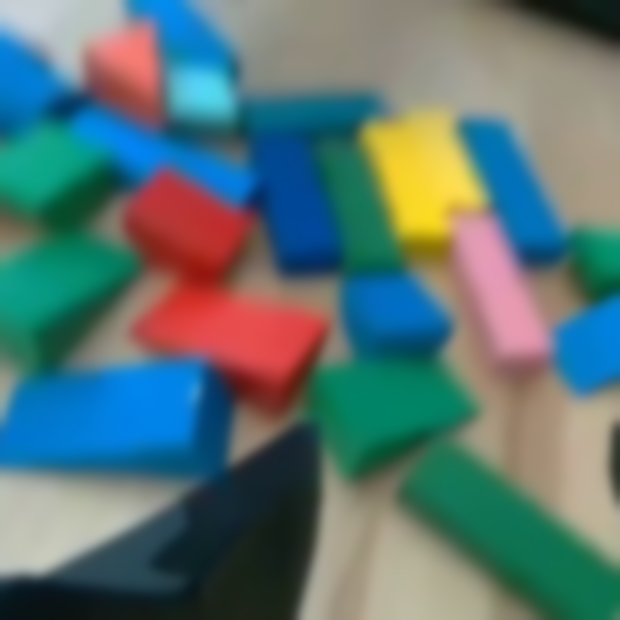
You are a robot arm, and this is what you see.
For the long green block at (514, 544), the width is 25 mm.
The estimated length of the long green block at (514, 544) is 74 mm.
